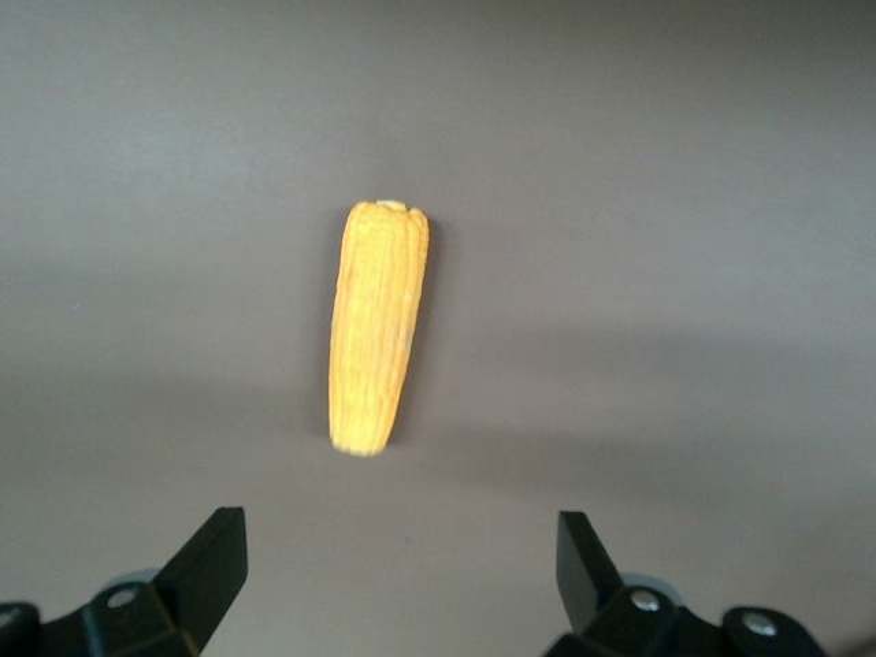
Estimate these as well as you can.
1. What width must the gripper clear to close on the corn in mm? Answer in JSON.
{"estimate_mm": 47}
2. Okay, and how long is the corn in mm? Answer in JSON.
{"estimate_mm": 155}
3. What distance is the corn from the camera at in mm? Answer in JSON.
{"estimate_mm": 298}
